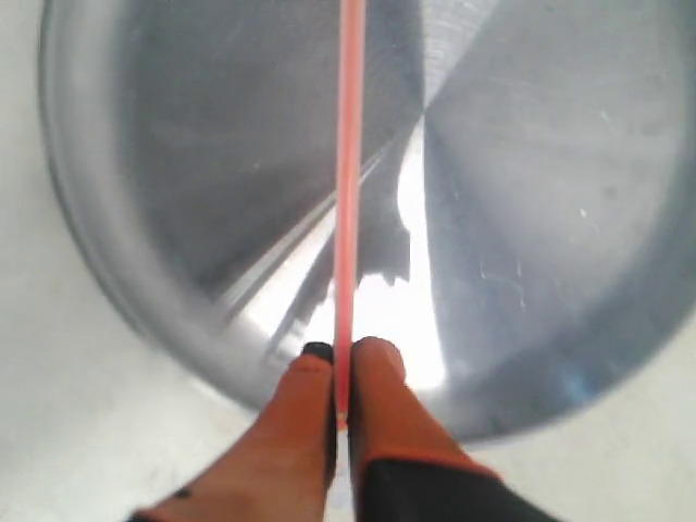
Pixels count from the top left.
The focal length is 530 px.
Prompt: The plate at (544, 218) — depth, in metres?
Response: Approx. 0.217 m

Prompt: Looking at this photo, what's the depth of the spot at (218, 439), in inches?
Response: Approx. 8.4 in

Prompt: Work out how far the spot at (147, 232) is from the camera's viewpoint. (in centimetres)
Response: Approx. 19.9 cm

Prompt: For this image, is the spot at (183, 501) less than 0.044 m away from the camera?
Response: No

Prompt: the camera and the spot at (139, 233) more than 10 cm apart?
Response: Yes

